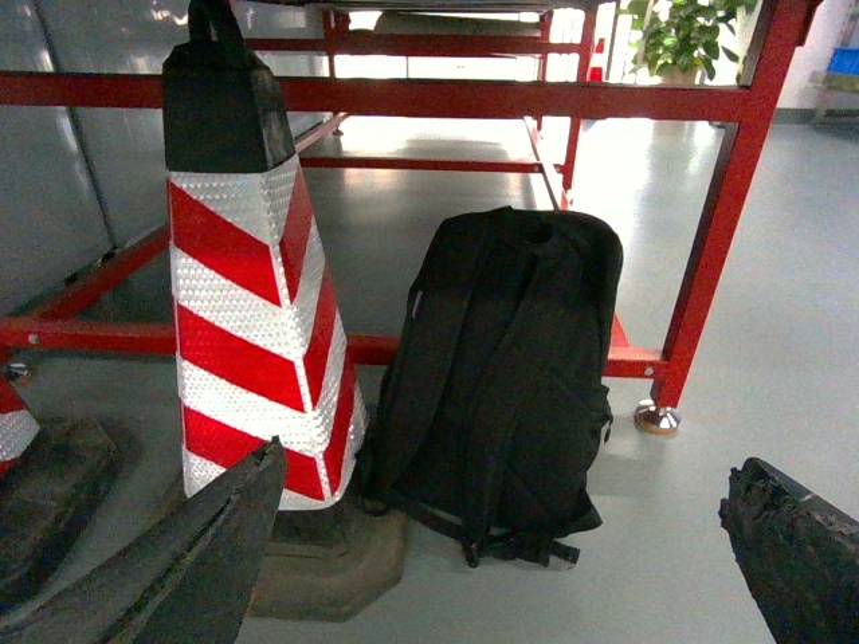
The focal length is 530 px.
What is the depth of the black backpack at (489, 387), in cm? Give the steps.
Actual size ≈ 47.4 cm
Endpoints: (473, 565), (507, 207)
Size in pixels = √((507 - 473)² + (565 - 207)²) = 360 px
Depth = focal length · actual size / size in pixels = 530 · 47.4 / 360 = 69.8 cm
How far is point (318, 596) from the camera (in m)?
0.665
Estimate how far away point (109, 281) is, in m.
1.197
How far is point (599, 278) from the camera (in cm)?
69.2
